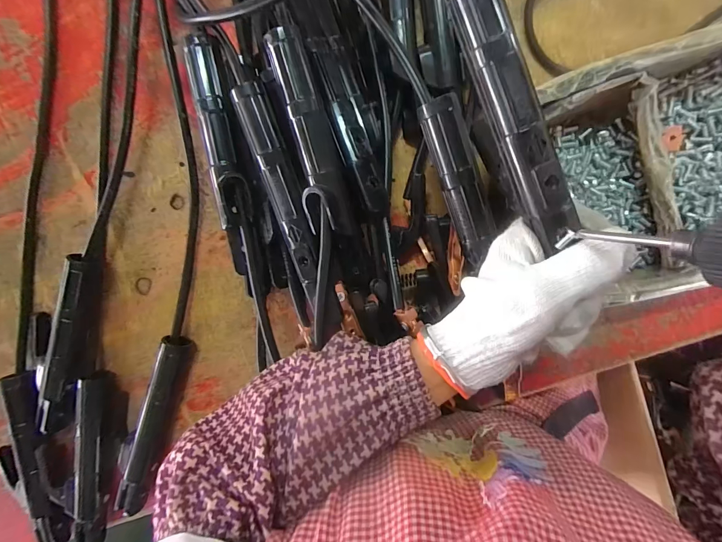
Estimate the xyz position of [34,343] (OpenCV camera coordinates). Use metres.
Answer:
(-0.357, 0.080, 0.402)

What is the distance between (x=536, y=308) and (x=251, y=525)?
0.21 meters

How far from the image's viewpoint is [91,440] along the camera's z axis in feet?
1.27

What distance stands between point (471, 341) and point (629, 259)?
101 mm

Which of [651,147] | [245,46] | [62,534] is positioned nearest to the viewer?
[651,147]

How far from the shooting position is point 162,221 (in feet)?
1.24

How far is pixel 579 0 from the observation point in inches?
12.39

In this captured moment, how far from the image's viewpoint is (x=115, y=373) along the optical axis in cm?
39.5

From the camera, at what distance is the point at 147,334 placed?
0.39 meters

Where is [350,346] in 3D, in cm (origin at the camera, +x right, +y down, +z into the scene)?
(-0.8, 5.6, 27.3)

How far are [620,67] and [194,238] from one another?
0.39 metres

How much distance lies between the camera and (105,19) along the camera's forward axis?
360 mm

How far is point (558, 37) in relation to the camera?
0.32m

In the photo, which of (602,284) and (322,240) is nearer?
(602,284)

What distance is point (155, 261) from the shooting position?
384 millimetres

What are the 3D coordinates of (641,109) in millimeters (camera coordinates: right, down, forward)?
(209, -120, 274)

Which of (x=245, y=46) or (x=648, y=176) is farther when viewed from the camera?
(x=245, y=46)

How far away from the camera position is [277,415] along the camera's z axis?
0.26 m

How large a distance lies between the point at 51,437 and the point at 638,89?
0.64 metres

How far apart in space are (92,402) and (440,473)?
14.32 inches

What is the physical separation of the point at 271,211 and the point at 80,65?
0.872ft

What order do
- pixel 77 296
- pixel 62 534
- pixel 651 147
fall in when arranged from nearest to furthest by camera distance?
pixel 651 147 < pixel 77 296 < pixel 62 534

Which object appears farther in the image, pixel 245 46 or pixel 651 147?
pixel 245 46
